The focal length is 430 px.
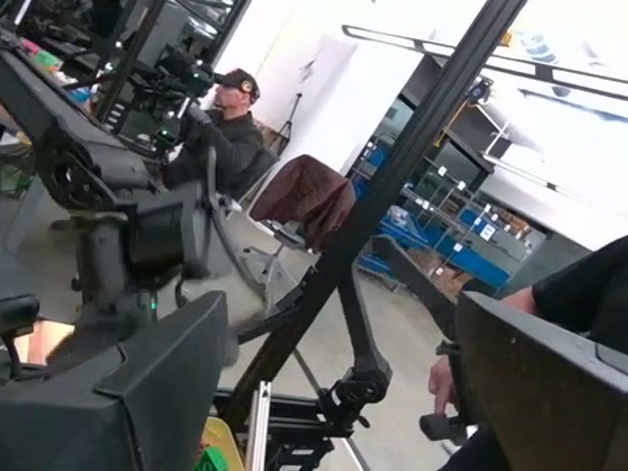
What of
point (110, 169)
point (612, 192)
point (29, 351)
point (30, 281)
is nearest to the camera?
point (110, 169)

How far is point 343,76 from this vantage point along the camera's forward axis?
4.56 m

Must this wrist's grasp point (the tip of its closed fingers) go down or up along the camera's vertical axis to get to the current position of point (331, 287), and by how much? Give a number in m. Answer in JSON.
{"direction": "down", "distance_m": 0.051}

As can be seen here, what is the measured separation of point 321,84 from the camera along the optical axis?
184.02 inches

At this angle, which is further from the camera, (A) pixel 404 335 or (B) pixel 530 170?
(B) pixel 530 170

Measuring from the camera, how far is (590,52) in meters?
3.11

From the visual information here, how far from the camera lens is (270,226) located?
361.4 cm

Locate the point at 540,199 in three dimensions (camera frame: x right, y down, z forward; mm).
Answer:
(2616, -413, 4893)

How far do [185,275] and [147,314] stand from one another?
0.05 meters

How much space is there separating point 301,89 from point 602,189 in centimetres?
336.0

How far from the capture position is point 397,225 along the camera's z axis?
5360 mm

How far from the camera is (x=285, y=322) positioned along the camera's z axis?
22.97 inches

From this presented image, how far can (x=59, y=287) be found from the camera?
2039mm

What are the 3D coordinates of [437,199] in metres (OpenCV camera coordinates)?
(1.549, -0.450, 5.338)

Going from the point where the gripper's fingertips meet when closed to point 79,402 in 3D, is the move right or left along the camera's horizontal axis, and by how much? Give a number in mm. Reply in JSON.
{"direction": "left", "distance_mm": 39}

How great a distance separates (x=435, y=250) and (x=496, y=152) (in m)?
1.41

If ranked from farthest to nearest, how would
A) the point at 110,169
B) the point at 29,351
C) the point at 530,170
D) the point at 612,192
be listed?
the point at 530,170 → the point at 612,192 → the point at 29,351 → the point at 110,169

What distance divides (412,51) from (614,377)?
4.63 m

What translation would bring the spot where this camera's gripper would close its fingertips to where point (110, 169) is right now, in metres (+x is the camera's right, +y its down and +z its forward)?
(-0.176, -0.074, 0.236)

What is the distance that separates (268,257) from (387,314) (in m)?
1.76

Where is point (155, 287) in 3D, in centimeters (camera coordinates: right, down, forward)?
(-13.4, 4.4, 35.4)

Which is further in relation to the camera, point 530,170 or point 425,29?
point 530,170

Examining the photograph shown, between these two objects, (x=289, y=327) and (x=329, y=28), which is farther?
(x=329, y=28)

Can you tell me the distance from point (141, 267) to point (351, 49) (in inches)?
188.35

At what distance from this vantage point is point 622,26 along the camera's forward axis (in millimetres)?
2778

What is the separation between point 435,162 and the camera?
17.461 feet

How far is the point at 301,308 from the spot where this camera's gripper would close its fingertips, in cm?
48.3
